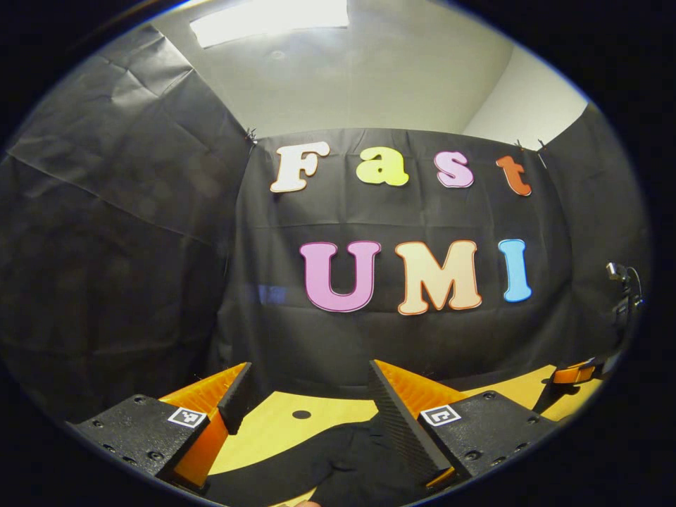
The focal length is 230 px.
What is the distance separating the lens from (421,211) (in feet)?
2.700

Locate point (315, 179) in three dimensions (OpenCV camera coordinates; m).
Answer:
(-0.093, -0.376, 0.951)

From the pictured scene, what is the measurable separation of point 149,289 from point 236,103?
91.55 inches

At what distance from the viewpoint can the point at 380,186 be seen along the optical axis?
2.889 ft

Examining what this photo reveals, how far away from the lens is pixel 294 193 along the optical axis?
37.78 inches

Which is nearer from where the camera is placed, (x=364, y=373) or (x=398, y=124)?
(x=364, y=373)

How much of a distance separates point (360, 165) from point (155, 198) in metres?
0.814

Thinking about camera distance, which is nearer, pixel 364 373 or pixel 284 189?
pixel 364 373

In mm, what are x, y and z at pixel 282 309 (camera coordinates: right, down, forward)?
(-221, 257, 850)

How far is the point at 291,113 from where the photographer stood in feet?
6.201

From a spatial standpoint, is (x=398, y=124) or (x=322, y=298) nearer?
(x=322, y=298)

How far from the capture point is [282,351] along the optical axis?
80.1cm

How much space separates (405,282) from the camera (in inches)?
30.26

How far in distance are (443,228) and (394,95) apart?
1759mm

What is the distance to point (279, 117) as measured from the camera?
1.948m

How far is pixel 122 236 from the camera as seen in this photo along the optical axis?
0.337 metres

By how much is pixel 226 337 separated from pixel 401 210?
91.5 cm
